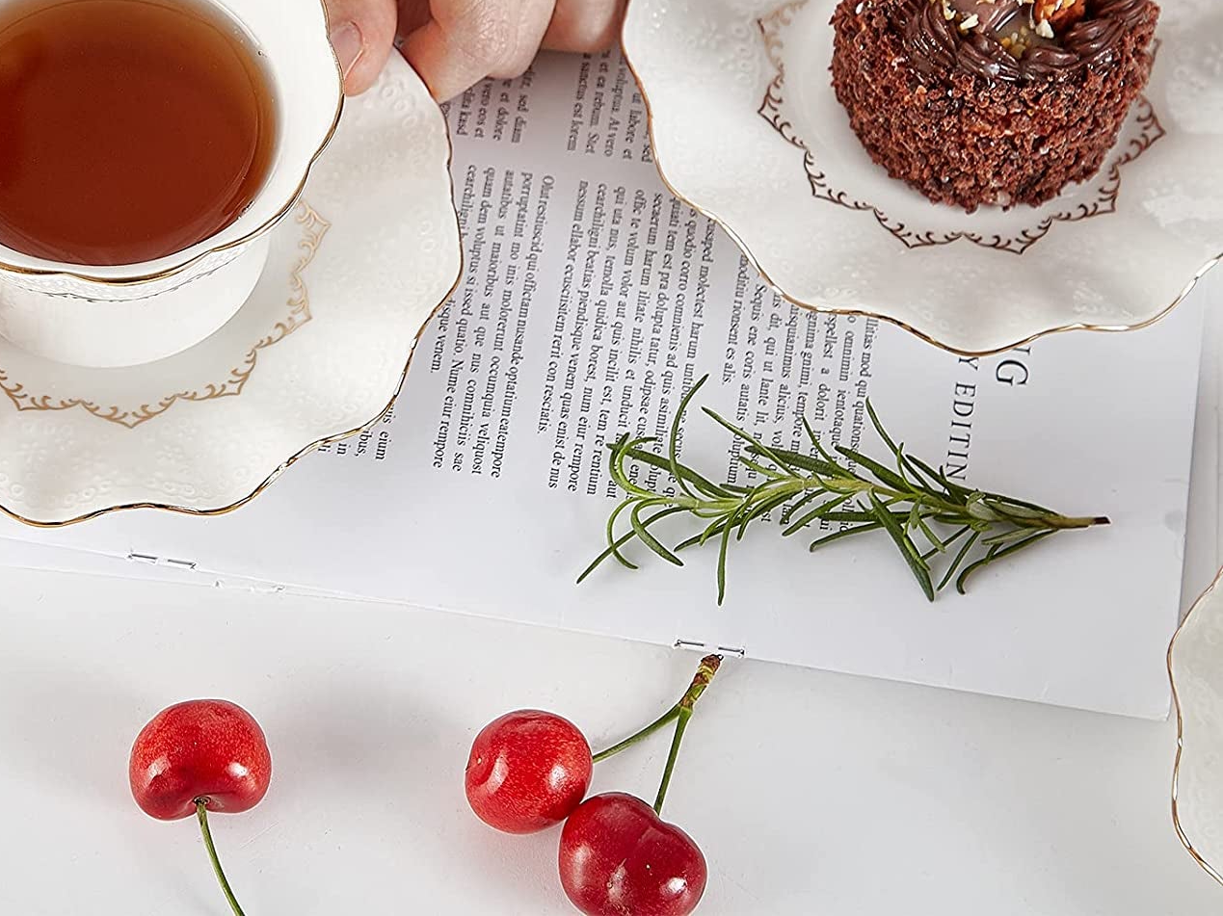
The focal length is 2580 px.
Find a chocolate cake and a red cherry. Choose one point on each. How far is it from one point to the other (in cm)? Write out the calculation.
Chocolate cake: at (994, 32), depth ~ 51.0 cm
Red cherry: at (199, 760), depth ~ 49.7 cm
Gap across the image ~ 21.0 cm
Depth gap = 51.0 - 49.7 = 1.3 cm
Distance = sqrt(gap across the image**2 + depth gap**2) = sqrt(21.0**2 + 1.3**2) = 21.0 cm
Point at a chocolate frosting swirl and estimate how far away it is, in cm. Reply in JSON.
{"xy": [979, 46], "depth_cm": 50.9}
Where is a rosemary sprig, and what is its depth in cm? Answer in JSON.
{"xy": [826, 497], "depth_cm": 53.0}
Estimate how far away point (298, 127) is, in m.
0.480
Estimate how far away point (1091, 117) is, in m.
0.517
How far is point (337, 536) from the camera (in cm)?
52.4
